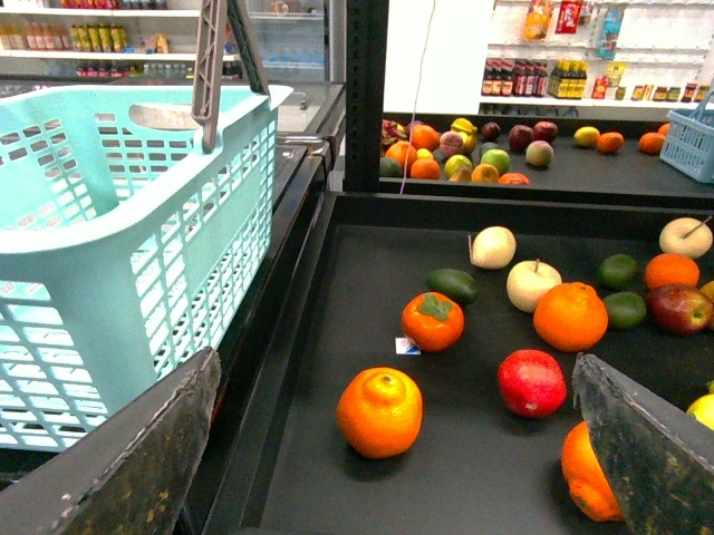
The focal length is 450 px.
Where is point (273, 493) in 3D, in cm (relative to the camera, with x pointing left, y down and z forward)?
(8.7, 23.5, 46.9)

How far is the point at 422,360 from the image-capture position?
0.639 metres

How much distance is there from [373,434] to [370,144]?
2.547 ft

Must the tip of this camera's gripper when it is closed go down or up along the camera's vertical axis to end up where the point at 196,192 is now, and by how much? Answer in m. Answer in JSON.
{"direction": "up", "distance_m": 0.073}

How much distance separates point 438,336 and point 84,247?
1.667ft

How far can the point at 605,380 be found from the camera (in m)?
0.089

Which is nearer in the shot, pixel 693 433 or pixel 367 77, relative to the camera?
pixel 693 433

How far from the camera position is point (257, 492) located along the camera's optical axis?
427 mm

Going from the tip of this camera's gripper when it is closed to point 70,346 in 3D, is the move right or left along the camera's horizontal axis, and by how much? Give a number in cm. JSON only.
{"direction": "left", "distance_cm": 16.2}

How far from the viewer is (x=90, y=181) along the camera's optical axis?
501 millimetres

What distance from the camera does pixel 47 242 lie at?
0.632 feet

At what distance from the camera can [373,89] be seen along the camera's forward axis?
100.7cm

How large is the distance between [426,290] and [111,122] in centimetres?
52.8

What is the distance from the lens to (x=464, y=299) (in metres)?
0.734

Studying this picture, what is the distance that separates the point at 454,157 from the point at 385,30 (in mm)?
379

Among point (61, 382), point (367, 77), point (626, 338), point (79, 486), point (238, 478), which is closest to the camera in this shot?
point (79, 486)

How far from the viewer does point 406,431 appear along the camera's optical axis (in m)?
0.478

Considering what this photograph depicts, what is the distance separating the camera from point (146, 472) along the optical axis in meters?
0.073

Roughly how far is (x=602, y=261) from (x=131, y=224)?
2.813 feet

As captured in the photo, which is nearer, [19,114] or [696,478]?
[696,478]

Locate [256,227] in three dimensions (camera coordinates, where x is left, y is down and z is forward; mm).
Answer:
(107, -47, 477)

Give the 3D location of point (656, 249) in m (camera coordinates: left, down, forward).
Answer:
(-0.610, -0.046, 0.896)

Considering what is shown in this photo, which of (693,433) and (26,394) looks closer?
(693,433)

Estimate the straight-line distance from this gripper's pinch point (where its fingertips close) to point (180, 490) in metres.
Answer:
0.051

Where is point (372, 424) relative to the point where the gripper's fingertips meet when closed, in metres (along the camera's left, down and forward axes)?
(-0.008, 0.141, 0.370)

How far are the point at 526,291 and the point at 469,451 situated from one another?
30.6cm

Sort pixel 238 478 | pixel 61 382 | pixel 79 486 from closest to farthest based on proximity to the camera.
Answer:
pixel 79 486 → pixel 61 382 → pixel 238 478
